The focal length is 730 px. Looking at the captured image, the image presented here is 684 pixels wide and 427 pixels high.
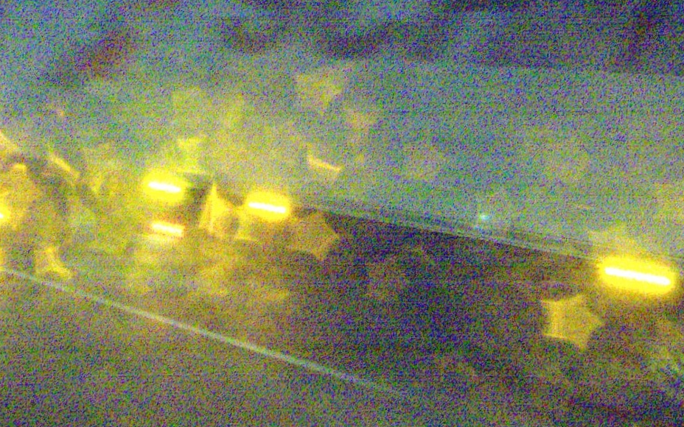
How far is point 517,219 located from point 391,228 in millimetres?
1009

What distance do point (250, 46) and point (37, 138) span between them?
2943mm

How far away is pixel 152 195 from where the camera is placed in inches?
282

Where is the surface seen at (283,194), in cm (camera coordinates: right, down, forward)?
(-53, -16, 645)

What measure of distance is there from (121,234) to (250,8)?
2532 millimetres

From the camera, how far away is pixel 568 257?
5318 millimetres

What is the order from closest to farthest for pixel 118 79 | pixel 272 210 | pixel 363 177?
pixel 363 177
pixel 272 210
pixel 118 79

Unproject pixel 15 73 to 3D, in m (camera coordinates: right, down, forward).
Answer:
(-3.88, -1.59, 8.35)

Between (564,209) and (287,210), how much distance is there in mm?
2337

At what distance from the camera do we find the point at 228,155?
22.3ft

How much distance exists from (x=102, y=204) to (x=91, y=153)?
572 mm

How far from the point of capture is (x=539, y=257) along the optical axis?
5.41 metres

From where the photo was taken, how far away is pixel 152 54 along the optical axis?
23.8 feet

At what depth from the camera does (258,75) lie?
6.62 m

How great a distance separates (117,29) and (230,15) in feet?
4.85

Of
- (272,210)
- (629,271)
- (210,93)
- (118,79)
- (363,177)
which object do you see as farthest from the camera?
(118,79)

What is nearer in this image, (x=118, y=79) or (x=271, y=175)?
(x=271, y=175)

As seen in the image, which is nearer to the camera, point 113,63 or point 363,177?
point 363,177

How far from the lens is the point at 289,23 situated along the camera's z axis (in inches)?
255

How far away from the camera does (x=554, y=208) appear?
539 cm

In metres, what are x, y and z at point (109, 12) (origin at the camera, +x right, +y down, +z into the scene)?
(-2.50, -2.07, 7.55)

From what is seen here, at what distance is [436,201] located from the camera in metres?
5.84

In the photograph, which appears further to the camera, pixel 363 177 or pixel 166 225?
pixel 166 225
